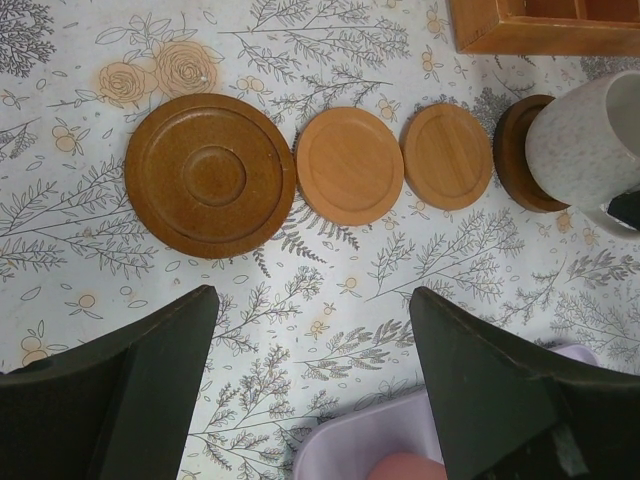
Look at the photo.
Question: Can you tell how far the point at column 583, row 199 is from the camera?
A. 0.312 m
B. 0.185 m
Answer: A

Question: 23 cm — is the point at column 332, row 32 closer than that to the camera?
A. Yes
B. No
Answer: B

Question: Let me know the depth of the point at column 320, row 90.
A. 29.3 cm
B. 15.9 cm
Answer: A

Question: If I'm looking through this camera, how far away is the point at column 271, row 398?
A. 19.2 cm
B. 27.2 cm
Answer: B

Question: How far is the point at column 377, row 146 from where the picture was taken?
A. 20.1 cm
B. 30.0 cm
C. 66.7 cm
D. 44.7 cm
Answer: B

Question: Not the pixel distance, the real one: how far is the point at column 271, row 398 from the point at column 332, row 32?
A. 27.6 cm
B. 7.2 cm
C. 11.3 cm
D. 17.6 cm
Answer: A

